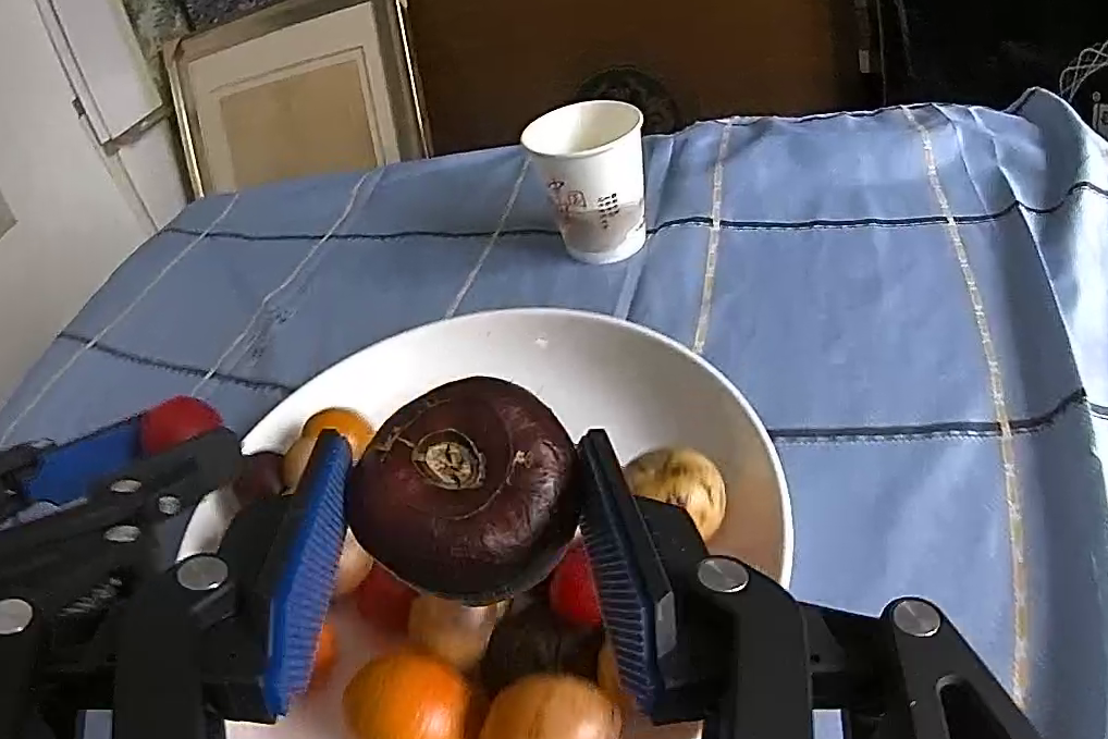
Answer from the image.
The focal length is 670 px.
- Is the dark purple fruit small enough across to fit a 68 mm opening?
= yes
